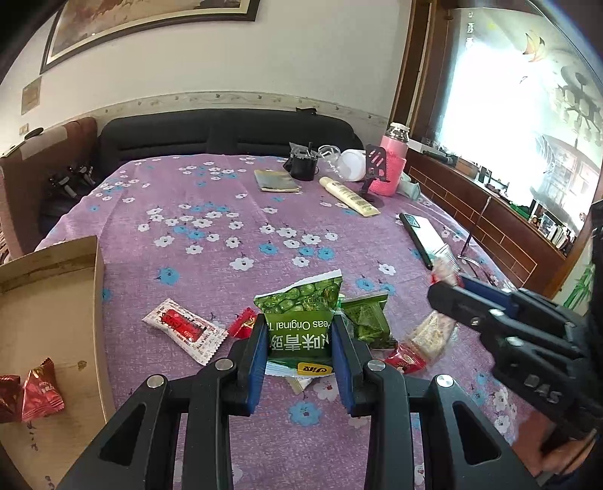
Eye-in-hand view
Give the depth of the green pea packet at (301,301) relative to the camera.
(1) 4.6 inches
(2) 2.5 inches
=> 1
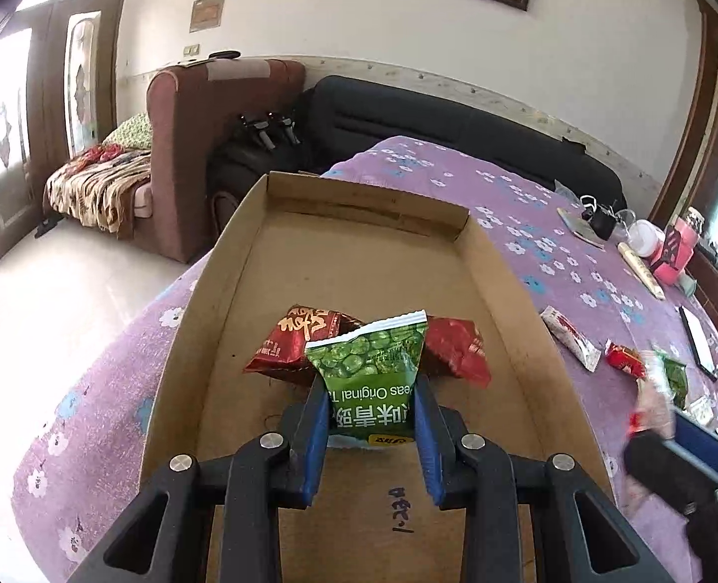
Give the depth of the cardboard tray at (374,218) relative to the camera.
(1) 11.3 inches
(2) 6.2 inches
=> 1
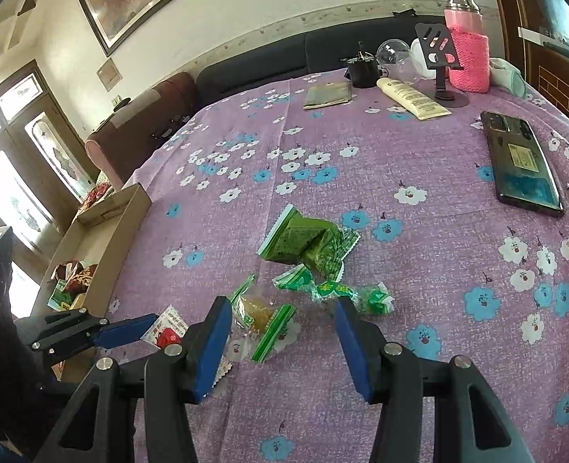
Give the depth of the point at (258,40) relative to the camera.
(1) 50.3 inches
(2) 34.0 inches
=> 1
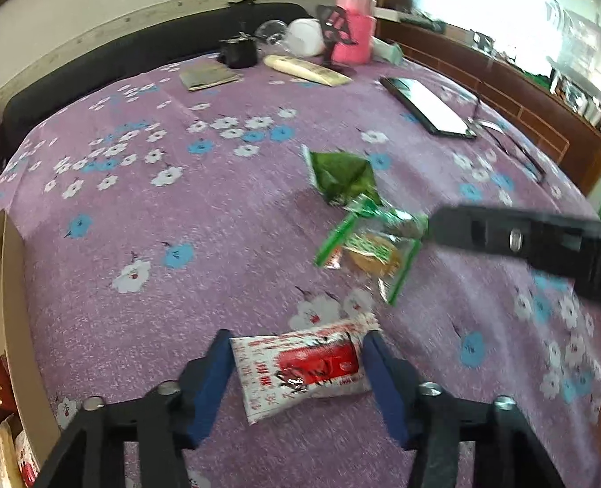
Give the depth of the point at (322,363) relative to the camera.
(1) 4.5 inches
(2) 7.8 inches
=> 1
